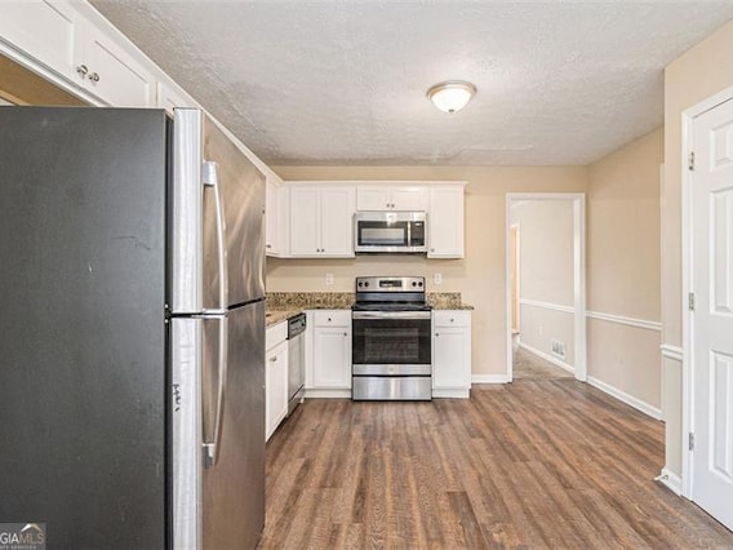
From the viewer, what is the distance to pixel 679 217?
212 centimetres

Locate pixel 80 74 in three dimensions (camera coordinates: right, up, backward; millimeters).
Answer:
(-1083, 762, -1476)

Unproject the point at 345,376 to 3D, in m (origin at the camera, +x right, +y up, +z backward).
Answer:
(-0.21, -1.02, -3.82)

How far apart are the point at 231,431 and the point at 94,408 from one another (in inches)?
17.1

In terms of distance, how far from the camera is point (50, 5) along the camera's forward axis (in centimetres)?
135

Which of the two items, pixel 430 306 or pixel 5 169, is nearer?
pixel 5 169

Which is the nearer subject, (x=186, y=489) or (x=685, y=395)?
(x=186, y=489)

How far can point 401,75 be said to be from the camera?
2334mm

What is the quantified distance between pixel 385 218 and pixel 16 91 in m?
2.97

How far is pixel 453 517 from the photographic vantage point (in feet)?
6.37

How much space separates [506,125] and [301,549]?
3202mm

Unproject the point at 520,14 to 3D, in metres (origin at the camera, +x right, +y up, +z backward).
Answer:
(0.72, 1.22, -1.75)

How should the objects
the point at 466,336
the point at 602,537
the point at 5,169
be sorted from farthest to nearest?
the point at 466,336
the point at 602,537
the point at 5,169

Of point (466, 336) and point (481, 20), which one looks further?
point (466, 336)

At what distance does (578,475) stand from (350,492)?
4.62ft

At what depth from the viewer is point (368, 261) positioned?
4322mm

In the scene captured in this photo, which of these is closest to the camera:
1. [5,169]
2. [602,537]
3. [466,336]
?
[5,169]

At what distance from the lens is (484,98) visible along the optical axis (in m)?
2.63

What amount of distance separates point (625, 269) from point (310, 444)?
332 cm

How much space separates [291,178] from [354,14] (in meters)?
2.75

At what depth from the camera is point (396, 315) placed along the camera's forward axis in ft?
12.2

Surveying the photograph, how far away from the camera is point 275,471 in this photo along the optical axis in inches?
95.8

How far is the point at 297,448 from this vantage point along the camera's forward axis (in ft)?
9.05
